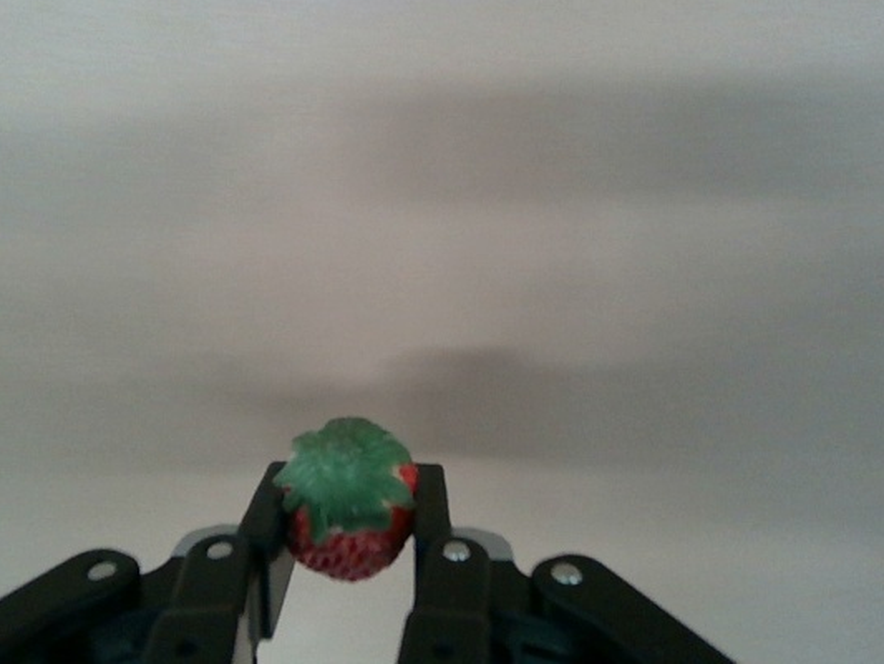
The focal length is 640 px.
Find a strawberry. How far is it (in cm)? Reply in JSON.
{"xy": [350, 477], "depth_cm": 13.2}
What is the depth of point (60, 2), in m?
0.165
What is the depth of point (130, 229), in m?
0.186
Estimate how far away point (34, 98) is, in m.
0.175
